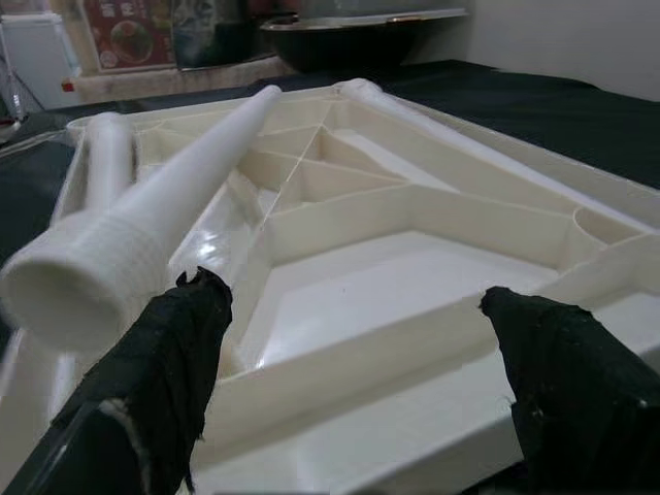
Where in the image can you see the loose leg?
[135, 232]

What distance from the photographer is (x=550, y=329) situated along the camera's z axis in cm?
7.7

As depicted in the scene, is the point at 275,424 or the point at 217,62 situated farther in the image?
the point at 217,62

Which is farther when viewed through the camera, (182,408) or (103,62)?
(103,62)

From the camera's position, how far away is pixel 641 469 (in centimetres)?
6.0

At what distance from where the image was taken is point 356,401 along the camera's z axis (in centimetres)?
15.2

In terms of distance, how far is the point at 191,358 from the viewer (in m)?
0.08

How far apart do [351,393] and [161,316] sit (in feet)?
0.32

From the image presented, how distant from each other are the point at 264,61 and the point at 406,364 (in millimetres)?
1007

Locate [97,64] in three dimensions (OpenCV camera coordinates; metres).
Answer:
(-0.537, -0.418, 0.946)

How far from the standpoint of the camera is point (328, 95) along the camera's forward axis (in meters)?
0.51

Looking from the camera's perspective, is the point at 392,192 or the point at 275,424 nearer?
the point at 275,424

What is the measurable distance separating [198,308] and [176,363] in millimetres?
15

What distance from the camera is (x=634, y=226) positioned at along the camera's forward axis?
20.9cm

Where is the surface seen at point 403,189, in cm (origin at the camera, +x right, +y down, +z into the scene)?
(4.4, -3.8, 27.1)

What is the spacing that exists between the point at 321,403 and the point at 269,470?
1.12 inches

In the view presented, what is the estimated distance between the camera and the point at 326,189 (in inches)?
11.96

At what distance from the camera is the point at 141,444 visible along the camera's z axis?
2.40 inches
